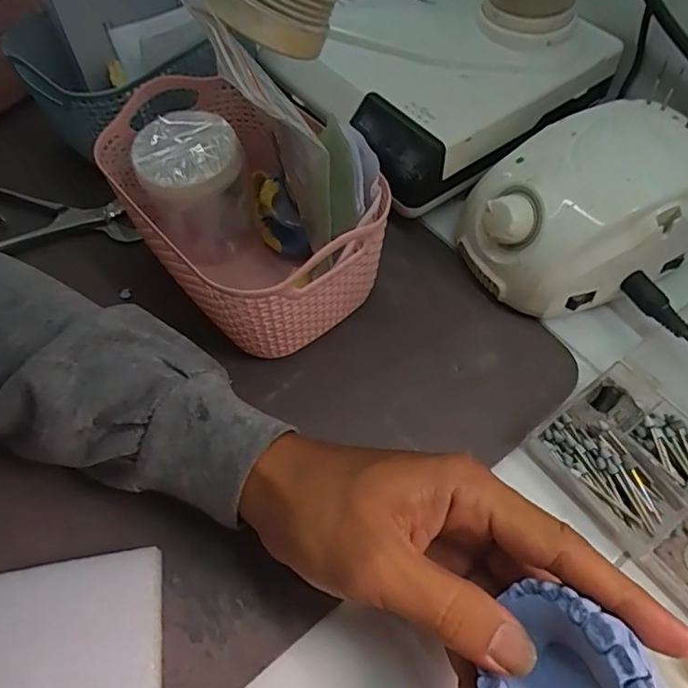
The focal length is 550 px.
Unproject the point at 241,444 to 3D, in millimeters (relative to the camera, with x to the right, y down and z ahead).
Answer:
(-46, 45, 245)

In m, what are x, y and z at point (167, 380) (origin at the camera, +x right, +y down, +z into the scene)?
(-0.083, 0.017, 0.260)

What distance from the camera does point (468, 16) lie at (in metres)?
0.393

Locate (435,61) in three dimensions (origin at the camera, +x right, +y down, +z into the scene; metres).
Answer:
(0.067, -0.206, 0.397)

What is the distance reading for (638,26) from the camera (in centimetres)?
38.1

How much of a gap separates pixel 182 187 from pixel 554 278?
0.223m

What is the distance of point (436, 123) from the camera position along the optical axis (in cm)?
35.7

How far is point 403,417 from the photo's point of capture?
12.71 inches

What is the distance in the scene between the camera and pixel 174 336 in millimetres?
296

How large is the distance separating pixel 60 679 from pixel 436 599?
0.565 feet

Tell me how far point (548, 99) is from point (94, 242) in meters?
0.337

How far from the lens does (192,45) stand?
0.373 meters

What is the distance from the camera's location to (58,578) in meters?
0.263

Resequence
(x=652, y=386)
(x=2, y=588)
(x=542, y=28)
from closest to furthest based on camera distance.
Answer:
(x=2, y=588)
(x=652, y=386)
(x=542, y=28)

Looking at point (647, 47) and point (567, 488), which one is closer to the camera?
point (567, 488)

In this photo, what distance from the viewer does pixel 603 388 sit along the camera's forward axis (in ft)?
1.052

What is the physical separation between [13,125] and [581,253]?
0.481 metres

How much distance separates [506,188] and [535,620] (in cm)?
23.4

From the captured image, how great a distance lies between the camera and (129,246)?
0.392 metres

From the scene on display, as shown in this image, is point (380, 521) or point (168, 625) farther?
point (168, 625)

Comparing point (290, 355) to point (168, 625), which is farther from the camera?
point (290, 355)

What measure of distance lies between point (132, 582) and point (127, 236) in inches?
9.52

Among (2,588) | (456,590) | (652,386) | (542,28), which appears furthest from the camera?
(542,28)
